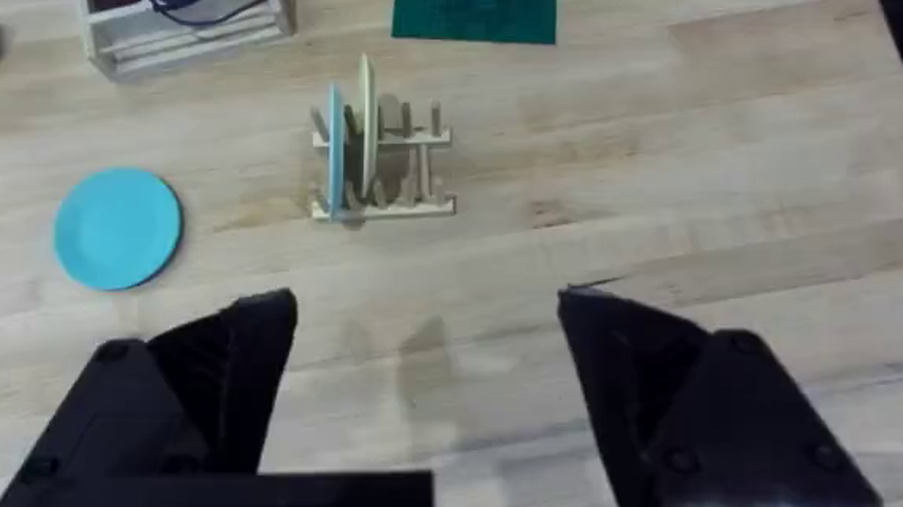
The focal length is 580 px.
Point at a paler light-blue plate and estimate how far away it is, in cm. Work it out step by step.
Position in the image: (119, 214)
Edges: (54, 229), (181, 229)
Size in the image = 181 - 54 = 127 px
Real size ≈ 11.7 cm
Depth = focal length · real size / size in the image = 580 · 11.7 / 127 = 53.4 cm
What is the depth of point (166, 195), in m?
0.53
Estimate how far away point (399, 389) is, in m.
0.49
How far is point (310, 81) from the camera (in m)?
0.56
